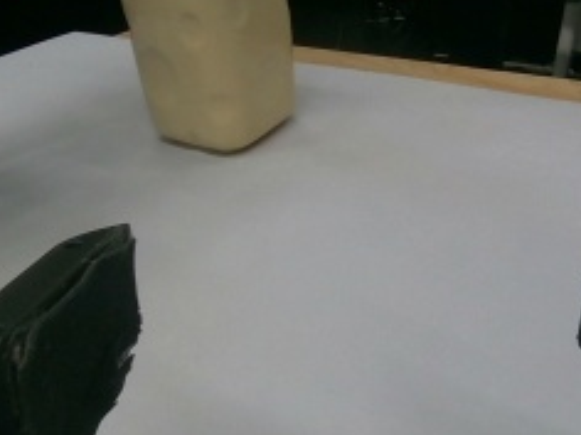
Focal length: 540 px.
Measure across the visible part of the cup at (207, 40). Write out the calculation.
Actual size ≈ 10.2 cm
Edge pixels: (133, 48), (292, 32)
Size in the image = sqrt((292 - 133)^2 + (48 - 32)^2) = 160 px
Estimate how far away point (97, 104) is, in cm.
44.6
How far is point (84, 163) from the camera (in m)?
0.360
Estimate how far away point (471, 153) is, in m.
0.330
